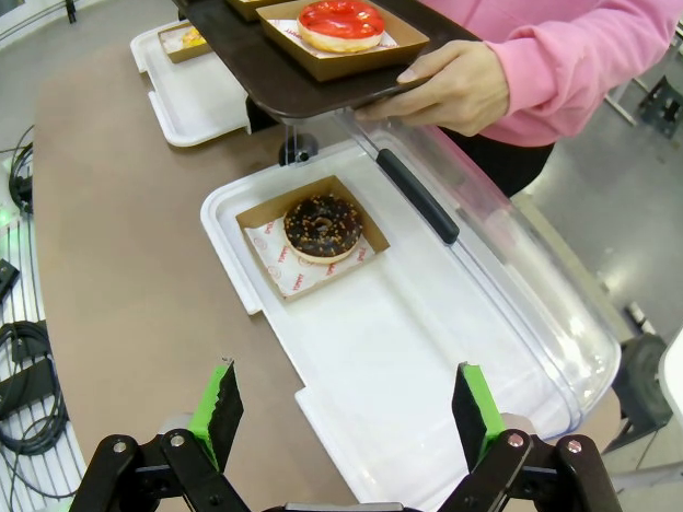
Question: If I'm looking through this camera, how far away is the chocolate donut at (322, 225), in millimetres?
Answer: 477 millimetres

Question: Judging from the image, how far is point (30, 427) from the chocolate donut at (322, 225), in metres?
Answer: 0.566 metres

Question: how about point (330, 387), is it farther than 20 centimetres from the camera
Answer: yes

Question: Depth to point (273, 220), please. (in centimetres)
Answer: 50.0 centimetres

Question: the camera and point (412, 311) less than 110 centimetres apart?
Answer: yes

